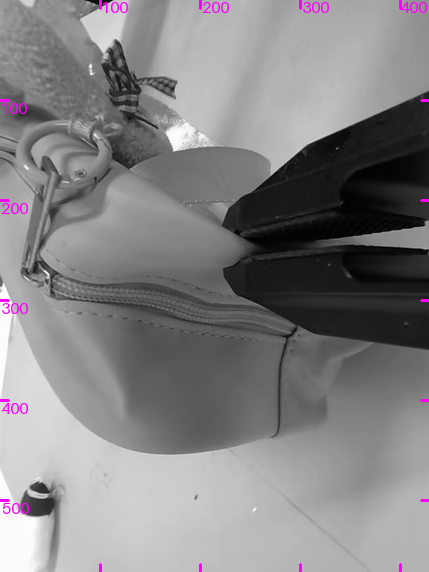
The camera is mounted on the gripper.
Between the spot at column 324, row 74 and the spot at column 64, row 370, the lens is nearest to the spot at column 64, row 370.
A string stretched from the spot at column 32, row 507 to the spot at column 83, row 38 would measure 0.535 metres.
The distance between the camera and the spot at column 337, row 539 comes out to 0.201 metres.
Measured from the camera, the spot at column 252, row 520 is 0.245 metres away.
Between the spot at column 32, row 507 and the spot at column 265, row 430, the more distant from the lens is the spot at column 32, row 507.
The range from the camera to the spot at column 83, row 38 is 0.099 metres.
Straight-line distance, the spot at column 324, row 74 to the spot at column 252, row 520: 0.299 metres.
